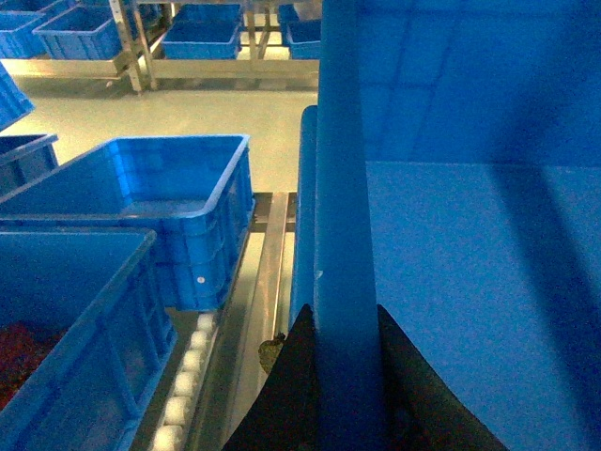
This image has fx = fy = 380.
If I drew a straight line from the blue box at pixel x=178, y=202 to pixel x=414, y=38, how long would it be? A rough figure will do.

Around 763 mm, point to point.

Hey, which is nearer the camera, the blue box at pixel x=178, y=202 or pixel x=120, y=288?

That would be pixel x=120, y=288.

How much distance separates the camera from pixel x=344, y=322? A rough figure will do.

Its depth is about 84 mm.

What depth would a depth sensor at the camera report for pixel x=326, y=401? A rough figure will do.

Pixel x=326, y=401 sits about 75 mm away.

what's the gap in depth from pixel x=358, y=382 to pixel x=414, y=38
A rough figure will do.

Pixel x=414, y=38 is farther by 166 mm.

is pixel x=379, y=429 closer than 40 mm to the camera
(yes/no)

no

